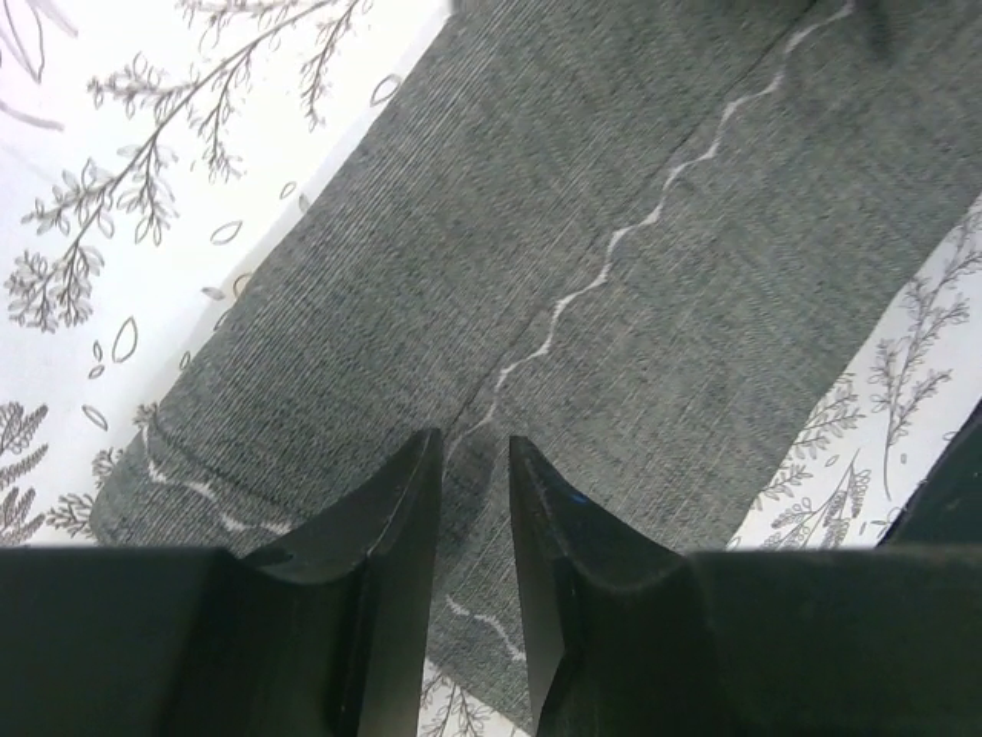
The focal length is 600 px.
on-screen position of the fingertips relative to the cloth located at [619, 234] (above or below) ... below
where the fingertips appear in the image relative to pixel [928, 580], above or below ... above
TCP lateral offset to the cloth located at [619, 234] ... right by 3.8 centimetres
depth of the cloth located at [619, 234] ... 15.9 centimetres
